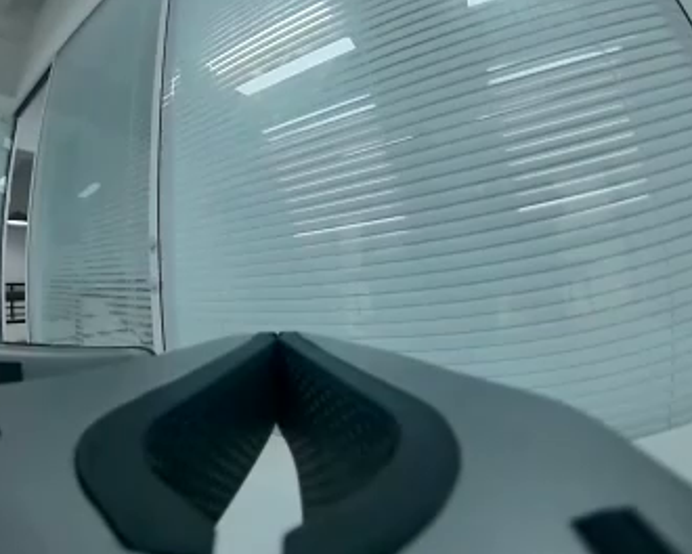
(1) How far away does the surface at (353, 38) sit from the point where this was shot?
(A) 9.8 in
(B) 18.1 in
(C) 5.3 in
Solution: (B)
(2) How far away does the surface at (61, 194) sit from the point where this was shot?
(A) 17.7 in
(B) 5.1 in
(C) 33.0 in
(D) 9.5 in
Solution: (C)
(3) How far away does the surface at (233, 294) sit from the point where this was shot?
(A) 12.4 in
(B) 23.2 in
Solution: (B)
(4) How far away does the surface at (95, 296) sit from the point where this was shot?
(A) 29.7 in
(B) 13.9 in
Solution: (A)
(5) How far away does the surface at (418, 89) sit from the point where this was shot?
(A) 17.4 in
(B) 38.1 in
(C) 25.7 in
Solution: (A)
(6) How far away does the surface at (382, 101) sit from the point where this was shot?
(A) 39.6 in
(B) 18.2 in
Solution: (B)
